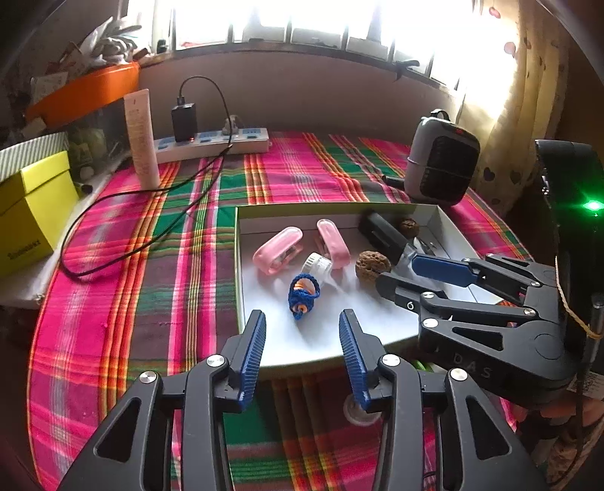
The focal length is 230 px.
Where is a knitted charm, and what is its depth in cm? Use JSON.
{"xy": [302, 292], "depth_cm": 16.7}
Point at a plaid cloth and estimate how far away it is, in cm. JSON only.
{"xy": [125, 264], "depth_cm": 18.6}
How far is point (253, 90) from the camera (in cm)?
43.8
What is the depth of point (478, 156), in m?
0.254
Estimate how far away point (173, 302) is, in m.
0.171
